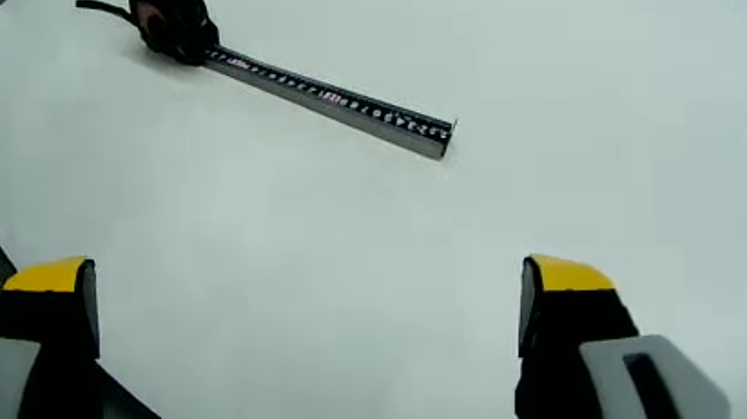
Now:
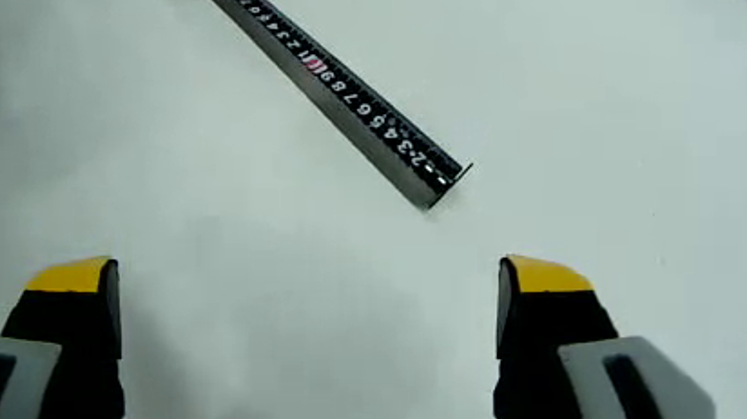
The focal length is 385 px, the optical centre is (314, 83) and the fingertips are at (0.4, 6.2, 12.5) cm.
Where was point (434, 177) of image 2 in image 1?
[437, 136]
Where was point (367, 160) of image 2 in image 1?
[389, 144]
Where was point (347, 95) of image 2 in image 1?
[362, 108]
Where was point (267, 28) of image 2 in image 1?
[287, 86]
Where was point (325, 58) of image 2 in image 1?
[337, 92]
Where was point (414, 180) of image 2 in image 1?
[425, 141]
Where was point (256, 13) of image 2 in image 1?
[274, 78]
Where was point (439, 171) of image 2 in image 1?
[441, 131]
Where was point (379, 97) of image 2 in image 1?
[382, 102]
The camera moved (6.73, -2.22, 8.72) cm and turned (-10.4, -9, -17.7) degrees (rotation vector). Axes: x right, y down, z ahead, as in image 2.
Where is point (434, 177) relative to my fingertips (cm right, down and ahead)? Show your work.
Match in image 1: (437, 136)
Lens distortion: small
Without the rotation = (437, 136) rotated by (10.4, 9, 17.7) degrees = (491, 114)
Disparity in y = 114 - 177 = -63 px
Pixels from centre = 114 - 83 = 31 px
Depth = (focal length * move down - pixels from centre * move ahead) / disparity = (385 * (-2.22) - 31 * 8.72) / (-63) = (-854.7 - 270.32) / (-63) = -1125.02 / (-63) = 17.9 cm
Right of the camera: about 5.9 cm
Down from the camera: about 4.6 cm
From the fingertips = (right, down, depth) - fingertips = (5.9, 4.6, 17.9) - (0.4, 6.2, 12.5) = (5.5, -1.6, 5.4) cm
Is that point where the fingertips would close? no
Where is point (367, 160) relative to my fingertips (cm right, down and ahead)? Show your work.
Match in image 1: (389, 144)
Lens distortion: small
Without the rotation = (389, 144) rotated by (10.4, 9, 17.7) degrees = (439, 105)
Disparity in x = 439 - 367 = 72 px
Pixels from centre = 439 - 314 = 125 px
Depth = (focal length * move right - pixels from centre * move ahead) / disparity = (385 * 6.73 - 125 * 8.72) / 72 = (2591.05 - 1090) / 72 = 1501.05 / 72 = 20.8 cm
Right of the camera = (x - centre x) * depth / focal length = (367 - 314) * 20.8 / 385 = 2.9 cm
Down from the camera = (y - centre y) * depth / focal length = (160 - 83) * 20.8 / 385 = 4.2 cm
From the fingertips = (right, down, depth) - fingertips = (2.9, 4.2, 20.8) - (0.4, 6.2, 12.5) = (2.5, -2.0, 8.3) cm
Is that point where the fingertips would close? no
